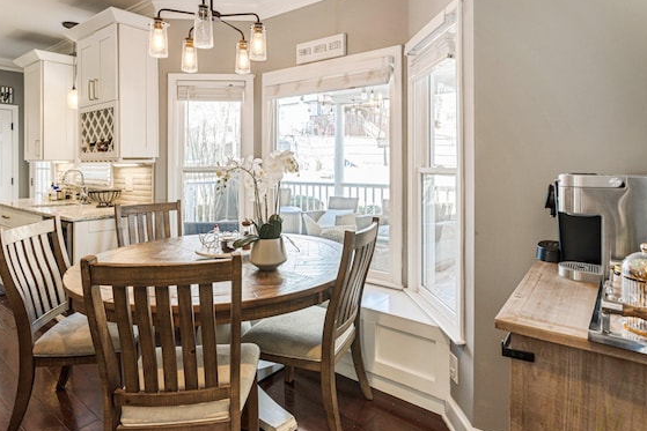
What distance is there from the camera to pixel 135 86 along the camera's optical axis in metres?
3.68

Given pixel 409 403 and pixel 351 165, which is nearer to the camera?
pixel 409 403

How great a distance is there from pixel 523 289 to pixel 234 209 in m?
2.93

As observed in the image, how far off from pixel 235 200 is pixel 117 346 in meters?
2.02

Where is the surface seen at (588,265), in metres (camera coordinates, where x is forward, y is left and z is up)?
(1.45, -0.93, -0.18)

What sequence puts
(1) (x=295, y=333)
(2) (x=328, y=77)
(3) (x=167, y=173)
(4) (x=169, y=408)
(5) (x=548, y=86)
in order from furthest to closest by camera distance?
(3) (x=167, y=173)
(2) (x=328, y=77)
(1) (x=295, y=333)
(5) (x=548, y=86)
(4) (x=169, y=408)

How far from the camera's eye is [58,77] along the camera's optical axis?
463 centimetres

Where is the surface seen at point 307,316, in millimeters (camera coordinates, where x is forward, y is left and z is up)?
(2191, 85, -531)

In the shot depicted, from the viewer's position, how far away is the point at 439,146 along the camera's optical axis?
2.48 metres

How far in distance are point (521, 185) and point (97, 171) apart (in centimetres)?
446

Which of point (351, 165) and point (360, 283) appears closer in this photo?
point (360, 283)

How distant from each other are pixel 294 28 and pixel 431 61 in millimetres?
1519

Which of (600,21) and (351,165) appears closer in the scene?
(600,21)

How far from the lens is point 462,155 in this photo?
1.95 meters

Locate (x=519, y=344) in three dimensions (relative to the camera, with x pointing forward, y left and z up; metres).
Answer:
(1.05, -0.50, -0.33)

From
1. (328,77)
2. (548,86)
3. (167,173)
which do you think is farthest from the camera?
(167,173)

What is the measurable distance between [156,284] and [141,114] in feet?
9.59

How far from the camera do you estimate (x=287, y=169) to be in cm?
197

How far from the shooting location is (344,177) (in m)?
3.26

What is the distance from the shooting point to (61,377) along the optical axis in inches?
94.9

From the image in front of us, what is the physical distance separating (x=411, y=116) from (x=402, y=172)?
373 millimetres

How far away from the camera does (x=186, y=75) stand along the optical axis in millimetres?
3720

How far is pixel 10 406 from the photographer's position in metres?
2.23
